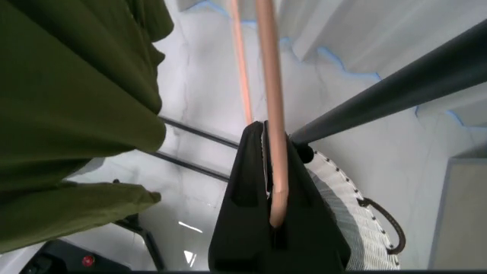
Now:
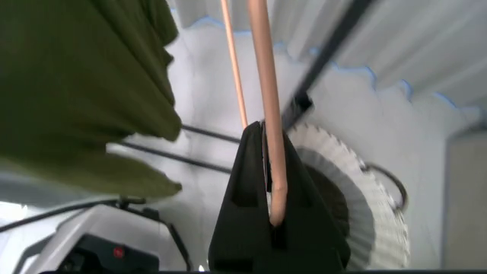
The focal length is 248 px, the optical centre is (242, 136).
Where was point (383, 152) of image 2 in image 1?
[381, 168]
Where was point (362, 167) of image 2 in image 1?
[359, 199]
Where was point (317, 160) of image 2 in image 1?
[312, 177]
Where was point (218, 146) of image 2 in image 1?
[208, 147]
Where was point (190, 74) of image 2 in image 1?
[184, 65]
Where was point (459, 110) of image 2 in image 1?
[466, 130]
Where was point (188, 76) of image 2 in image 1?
[182, 66]
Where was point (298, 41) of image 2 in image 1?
[306, 41]
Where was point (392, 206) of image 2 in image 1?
[386, 247]
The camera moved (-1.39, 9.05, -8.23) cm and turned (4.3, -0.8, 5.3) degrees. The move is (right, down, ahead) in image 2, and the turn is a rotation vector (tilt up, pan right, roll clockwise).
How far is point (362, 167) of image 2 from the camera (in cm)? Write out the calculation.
Match in image 1: (359, 199)
Lens distortion: small
Without the rotation = (359, 199) rotated by (-4.3, 0.8, -5.3) degrees = (372, 208)
Parallax in y = 208 − 167 = 41 px
Pixels from centre = 208 − 136 = 72 px
Depth = (focal length × move down − pixels from centre × move ahead) / parallax = (248 × 9.05 − 72 × (-8.23)) / 41 = (2244.4 − (-592.56)) / 41 = 2836.96 / 41 = 69.2 cm
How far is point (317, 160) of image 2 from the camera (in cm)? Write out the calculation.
Match in image 1: (312, 177)
Lens distortion: small
Without the rotation = (312, 177) rotated by (-4.3, 0.8, -5.3) degrees = (321, 190)
Parallax in y = 190 − 160 = 30 px
Pixels from centre = 190 − 136 = 54 px
Depth = (focal length × move down − pixels from centre × move ahead) / parallax = (248 × 9.05 − 54 × (-8.23)) / 30 = (2244.4 − (-444.42)) / 30 = 2688.82 / 30 = 89.6 cm
